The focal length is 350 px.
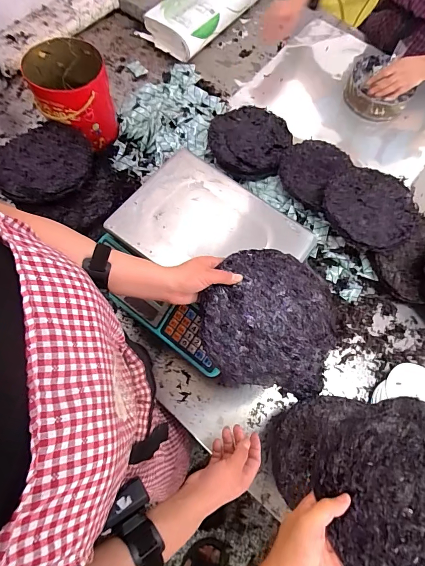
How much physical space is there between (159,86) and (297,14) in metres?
0.429

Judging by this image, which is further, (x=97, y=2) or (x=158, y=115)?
(x=97, y=2)

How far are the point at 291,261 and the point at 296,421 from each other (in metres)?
0.274

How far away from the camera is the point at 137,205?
643 mm

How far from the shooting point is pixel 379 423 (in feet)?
1.288

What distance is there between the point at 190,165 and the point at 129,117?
1.066 feet

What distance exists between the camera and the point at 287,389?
692 millimetres

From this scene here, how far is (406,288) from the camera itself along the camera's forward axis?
2.417 ft

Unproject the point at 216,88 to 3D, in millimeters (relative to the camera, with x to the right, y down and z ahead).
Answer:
(12, -536, 970)

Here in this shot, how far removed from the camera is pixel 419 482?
373 millimetres

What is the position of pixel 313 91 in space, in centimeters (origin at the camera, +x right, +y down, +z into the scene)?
(32.0, -60.4, 110.8)

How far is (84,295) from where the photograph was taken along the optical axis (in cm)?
28.9

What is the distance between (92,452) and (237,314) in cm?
31.4

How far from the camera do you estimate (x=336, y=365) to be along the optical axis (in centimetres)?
72.1

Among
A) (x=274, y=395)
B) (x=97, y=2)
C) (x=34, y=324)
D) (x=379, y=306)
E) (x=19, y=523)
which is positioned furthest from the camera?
(x=97, y=2)

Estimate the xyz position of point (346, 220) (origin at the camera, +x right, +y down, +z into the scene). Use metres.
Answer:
(0.278, -0.131, 0.725)

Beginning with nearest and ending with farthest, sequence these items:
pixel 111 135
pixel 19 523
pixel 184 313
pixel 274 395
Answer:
pixel 19 523, pixel 184 313, pixel 274 395, pixel 111 135

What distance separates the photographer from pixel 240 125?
2.828 feet

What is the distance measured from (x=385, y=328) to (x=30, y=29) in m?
1.185

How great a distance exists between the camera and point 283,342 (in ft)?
1.683

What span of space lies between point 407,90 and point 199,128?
536 millimetres

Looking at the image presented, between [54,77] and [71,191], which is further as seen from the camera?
[54,77]
